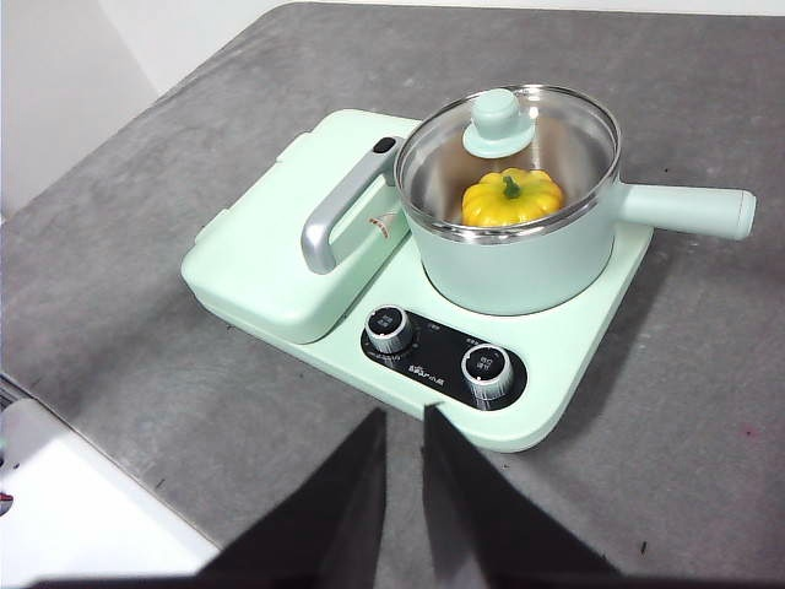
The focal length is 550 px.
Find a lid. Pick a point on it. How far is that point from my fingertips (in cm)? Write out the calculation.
Where the fingertips would meet: pixel (406, 425), depth ≈ 12.3 cm
Lid: pixel (505, 155), depth ≈ 36.8 cm
Forward = object depth - fingertip depth = 36.8 - 12.3 = 24.5 cm
Right of the fingertips ≈ 6.8 cm
Down from the fingertips ≈ -12.1 cm
Straight-line distance = sqrt(forward^2 + right^2 + down^2) = sqrt(24.5^2 + 6.8^2 + (-12.1)^2) = 28.2 cm
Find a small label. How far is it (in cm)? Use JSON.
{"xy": [384, 226], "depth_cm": 46.4}
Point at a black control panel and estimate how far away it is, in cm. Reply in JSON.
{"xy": [444, 360], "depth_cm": 39.8}
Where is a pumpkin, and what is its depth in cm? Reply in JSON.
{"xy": [510, 196], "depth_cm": 41.5}
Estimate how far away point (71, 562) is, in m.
0.437
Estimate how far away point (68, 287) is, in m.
0.666
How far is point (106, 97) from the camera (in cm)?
150.7
